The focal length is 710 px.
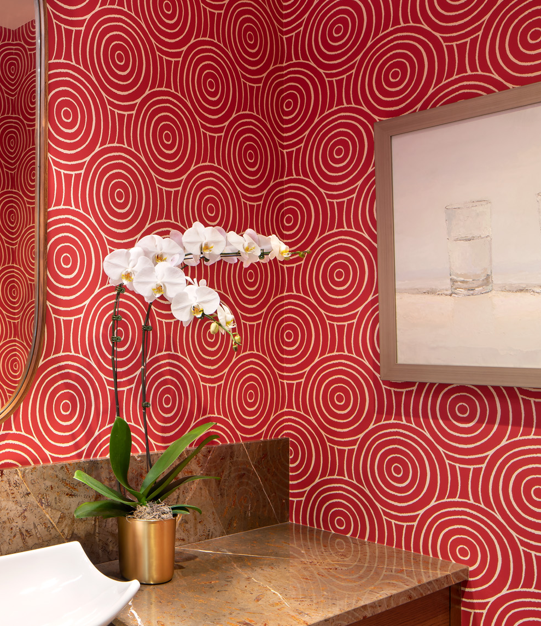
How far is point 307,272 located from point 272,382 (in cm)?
35

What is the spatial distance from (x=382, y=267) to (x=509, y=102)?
1.65ft

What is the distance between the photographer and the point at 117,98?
181cm

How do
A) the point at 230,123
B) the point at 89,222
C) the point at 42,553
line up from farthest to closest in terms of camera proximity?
the point at 230,123, the point at 89,222, the point at 42,553

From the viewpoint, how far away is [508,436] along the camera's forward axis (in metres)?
1.62

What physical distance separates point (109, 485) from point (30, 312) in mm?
454

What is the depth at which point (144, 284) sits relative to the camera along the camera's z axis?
5.06 ft

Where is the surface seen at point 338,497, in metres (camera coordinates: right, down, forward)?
(0.20, 0.53, 2.00)

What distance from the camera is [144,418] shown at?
1.64 m

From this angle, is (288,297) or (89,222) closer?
(89,222)

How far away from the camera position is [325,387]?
6.72 ft

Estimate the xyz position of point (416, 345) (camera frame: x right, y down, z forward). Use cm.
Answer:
(37, 8, 179)

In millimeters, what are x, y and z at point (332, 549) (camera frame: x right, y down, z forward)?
(162, 622, 1813)

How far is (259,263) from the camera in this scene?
2127mm

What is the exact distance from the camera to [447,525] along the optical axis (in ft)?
5.68

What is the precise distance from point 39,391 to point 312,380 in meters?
0.79

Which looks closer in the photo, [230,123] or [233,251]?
[233,251]

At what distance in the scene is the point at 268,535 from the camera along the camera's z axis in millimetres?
1954

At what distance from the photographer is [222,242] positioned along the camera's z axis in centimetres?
161

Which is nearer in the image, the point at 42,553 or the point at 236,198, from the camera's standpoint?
the point at 42,553

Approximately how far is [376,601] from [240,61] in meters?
1.52

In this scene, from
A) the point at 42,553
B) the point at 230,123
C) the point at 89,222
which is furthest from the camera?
the point at 230,123

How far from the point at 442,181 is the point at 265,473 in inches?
37.8
